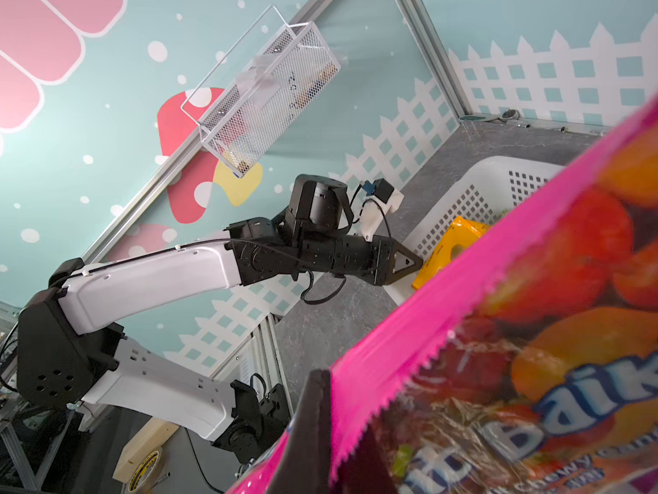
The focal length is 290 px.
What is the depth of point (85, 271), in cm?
31.5
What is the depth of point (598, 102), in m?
0.493
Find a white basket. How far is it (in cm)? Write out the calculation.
Position in the image: (294, 66)
Endpoints: (212, 152), (323, 39)
Apparent span = √((323 − 212)² + (152 − 39)²) = 158 px
Real span ≈ 24.3 cm
Distance from the camera = focal length × real span / apparent span = 290 × 24.3 / 158 = 44.6 cm
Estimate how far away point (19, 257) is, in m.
0.563
